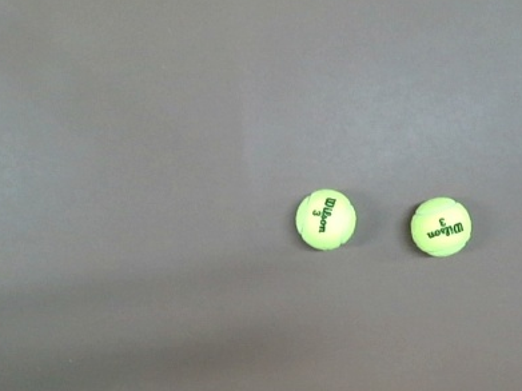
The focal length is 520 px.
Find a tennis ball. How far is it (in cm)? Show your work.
Pixel: (325, 219)
Edges: (300, 235), (350, 204)
Span in the image = sqrt((350 - 300)**2 + (235 - 204)**2) = 59 px
True span ~ 6.6 cm
Distance = focal length * true span / span in the image = 520 * 6.6 / 59 = 58.2 cm
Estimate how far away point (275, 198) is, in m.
0.624
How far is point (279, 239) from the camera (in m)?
0.631
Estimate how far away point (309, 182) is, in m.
0.623
